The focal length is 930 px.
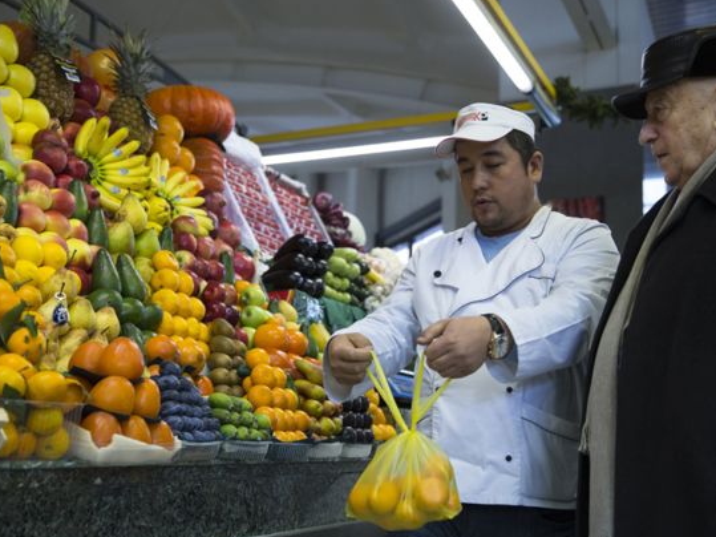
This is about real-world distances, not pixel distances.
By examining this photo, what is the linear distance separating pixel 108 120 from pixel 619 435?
2699mm

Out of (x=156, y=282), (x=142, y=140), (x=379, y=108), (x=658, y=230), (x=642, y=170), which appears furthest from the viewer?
(x=379, y=108)

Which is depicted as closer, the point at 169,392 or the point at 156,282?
the point at 169,392

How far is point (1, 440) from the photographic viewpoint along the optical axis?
193 cm

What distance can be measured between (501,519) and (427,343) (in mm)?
486

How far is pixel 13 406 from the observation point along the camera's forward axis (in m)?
2.04

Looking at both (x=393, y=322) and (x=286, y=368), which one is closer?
(x=393, y=322)

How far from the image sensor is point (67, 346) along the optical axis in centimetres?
263

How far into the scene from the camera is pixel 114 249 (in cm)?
342

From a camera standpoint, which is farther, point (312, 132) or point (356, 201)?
point (356, 201)

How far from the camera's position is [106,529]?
2240 mm

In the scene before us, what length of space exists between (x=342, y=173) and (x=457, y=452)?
15063 millimetres

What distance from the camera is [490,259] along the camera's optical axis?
2517 mm

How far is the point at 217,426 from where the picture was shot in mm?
2801

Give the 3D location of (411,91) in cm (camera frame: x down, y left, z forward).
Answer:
(-252, -76, 1317)

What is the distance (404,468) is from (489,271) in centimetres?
66

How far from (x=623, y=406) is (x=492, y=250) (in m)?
0.90

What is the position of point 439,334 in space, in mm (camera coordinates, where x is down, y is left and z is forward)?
(148, -182, 2085)

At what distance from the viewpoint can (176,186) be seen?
4121mm

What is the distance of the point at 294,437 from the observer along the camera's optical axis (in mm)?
3239

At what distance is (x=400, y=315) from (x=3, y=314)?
1.06 meters

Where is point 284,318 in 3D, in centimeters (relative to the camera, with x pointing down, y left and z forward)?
(23, 33, 420)

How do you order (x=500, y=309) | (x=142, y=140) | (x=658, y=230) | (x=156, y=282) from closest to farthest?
(x=658, y=230), (x=500, y=309), (x=156, y=282), (x=142, y=140)
